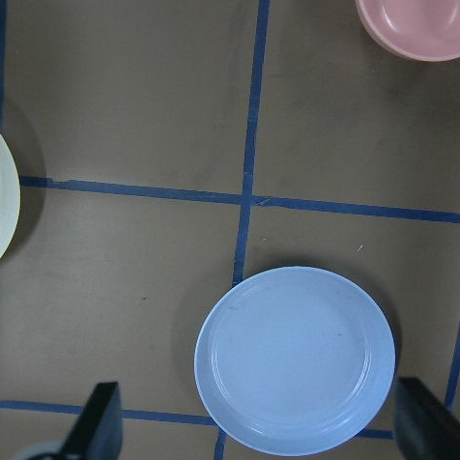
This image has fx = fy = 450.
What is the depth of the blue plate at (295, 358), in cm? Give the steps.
Actual size ~ 20.1 cm
Edges: (225, 431), (363, 292)
Size in pixels = sqrt((363 - 225)**2 + (431 - 292)**2) = 196 px
Depth = focal length * actual size / size in pixels = 450 * 20.1 / 196 = 46.1 cm
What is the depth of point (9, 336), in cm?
46.6
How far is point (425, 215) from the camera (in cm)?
44.9
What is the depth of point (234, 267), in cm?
45.7
